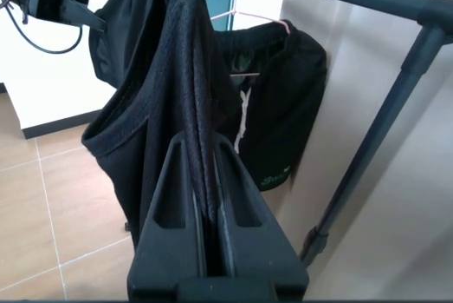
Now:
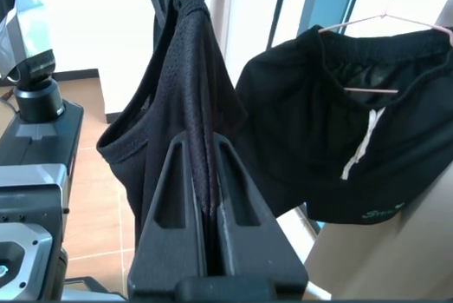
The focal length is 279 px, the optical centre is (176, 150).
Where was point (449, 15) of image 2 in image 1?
[286, 10]
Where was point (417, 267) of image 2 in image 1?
[309, 216]
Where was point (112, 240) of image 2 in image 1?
[47, 257]
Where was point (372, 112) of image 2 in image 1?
[242, 93]
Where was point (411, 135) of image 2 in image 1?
[279, 108]
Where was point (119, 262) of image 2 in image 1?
[58, 278]
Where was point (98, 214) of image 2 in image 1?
[28, 234]
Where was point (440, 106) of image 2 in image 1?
[292, 82]
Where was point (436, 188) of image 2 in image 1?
[307, 149]
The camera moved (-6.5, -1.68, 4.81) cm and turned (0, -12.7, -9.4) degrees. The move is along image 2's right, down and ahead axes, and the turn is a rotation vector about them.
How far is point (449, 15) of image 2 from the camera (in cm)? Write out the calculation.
In image 1: (286, 10)
Lens distortion: too large to triangulate
Depth by eye: about 49.1 cm
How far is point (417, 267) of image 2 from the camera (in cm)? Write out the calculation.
In image 1: (309, 216)
Lens distortion: too large to triangulate
Depth by eye: about 68.8 cm
